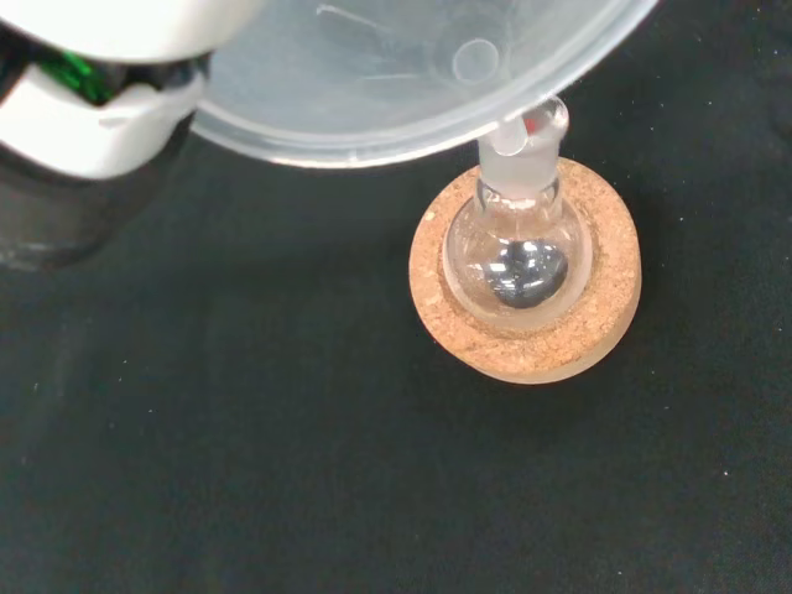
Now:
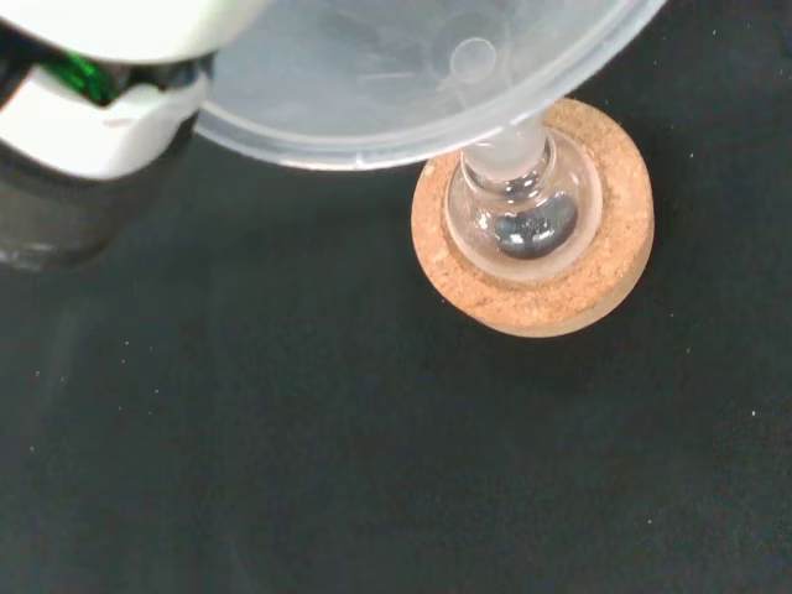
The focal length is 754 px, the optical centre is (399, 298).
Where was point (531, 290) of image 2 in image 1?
[519, 338]
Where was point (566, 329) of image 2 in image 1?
[551, 378]
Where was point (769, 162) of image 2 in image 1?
[754, 231]
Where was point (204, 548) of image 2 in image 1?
[184, 570]
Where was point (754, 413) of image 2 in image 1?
[726, 473]
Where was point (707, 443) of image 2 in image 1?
[680, 499]
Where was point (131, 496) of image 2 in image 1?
[117, 514]
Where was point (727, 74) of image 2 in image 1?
[718, 144]
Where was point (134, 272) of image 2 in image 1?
[137, 294]
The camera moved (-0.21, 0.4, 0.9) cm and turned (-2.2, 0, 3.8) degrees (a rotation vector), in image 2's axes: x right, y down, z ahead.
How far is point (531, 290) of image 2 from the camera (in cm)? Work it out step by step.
Match in image 1: (519, 338)
Lens distortion: small
With the camera's turn undone = (519, 338) rotated by (2.2, 0, -3.8) degrees = (520, 301)
Disparity in x = 520 - 531 = -11 px
Pixels from centre = 520 - 399 = 121 px
Depth = (focal length · move right - pixels from centre · move ahead) / disparity = (754 · (-0.21) - 121 · 0.9) / (-11) = (-158.34 - 108.9) / (-11) = -267.24 / (-11) = 24.3 cm
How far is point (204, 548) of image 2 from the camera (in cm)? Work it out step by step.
Match in image 1: (184, 570)
Lens distortion: small
With the camera's turn undone = (184, 570) rotated by (2.2, 0, -3.8) degrees = (204, 551)
Disparity in y = 551 - 548 = 3 px, too small to triangulate
Estimated depth ≈ 29.4 cm
